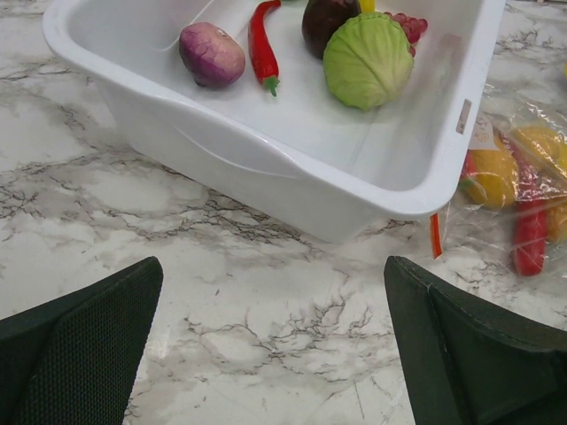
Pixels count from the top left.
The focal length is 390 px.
<question>If a sideways scanning beam hits the onion at (211, 52) after the green cabbage at (367, 50), is it travelling toward the left or right?</question>
<answer>left</answer>
<question>Suppose the onion at (211, 52) gets towed away from the green cabbage at (367, 50). Which side of the onion at (211, 52) is at the front, left or right?</question>
<answer>left</answer>
